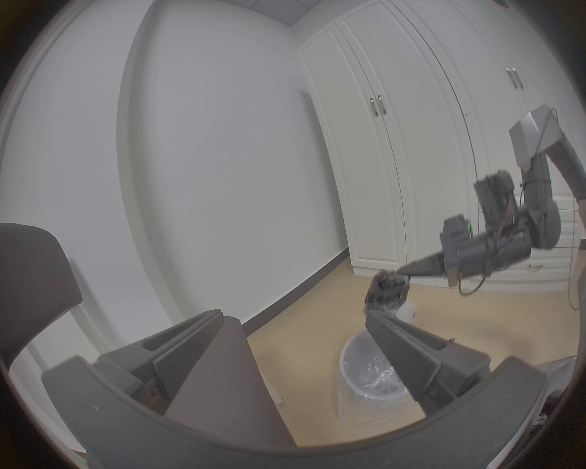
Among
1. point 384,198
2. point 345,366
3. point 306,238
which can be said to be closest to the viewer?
point 345,366

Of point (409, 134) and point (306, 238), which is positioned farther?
point (306, 238)

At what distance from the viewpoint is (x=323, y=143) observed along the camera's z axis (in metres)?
1.250

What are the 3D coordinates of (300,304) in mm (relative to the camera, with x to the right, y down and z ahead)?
(45, 461, 991)

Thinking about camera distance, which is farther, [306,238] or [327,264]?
[327,264]

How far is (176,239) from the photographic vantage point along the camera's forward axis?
591 mm

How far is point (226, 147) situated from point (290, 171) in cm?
43.4

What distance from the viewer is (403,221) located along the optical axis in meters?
0.772

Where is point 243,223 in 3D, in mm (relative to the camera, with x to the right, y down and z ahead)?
(-263, -60, 804)

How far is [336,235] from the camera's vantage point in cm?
135.1

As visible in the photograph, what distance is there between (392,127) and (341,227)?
3.008ft

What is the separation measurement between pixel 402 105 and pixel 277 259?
1.096 meters

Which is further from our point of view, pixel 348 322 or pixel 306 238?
pixel 306 238

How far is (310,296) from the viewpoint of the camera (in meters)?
1.061

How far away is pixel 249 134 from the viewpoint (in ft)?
2.654

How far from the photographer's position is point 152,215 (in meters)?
0.523

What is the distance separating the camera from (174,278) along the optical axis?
1.895ft

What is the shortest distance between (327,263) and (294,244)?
1.299 ft

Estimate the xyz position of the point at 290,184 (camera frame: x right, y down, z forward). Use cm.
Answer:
(-2.1, -33.4, 101.3)

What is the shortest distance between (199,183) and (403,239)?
3.669 ft

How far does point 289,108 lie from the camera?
1.004 m

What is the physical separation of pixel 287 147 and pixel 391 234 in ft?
2.870

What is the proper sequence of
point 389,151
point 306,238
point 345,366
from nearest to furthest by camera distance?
point 345,366 < point 389,151 < point 306,238
